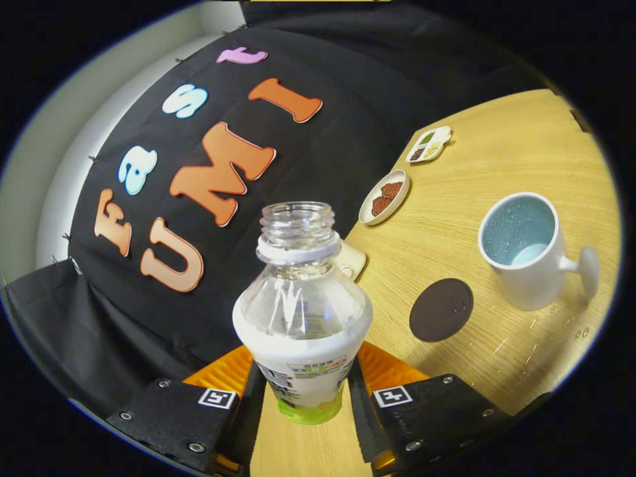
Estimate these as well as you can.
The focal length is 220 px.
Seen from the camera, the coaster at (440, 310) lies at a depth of 23.6 cm.
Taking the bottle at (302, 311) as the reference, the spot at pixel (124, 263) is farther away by 58.9 cm.
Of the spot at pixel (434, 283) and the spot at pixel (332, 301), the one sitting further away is the spot at pixel (434, 283).
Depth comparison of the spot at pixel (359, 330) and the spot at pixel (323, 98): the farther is the spot at pixel (323, 98).
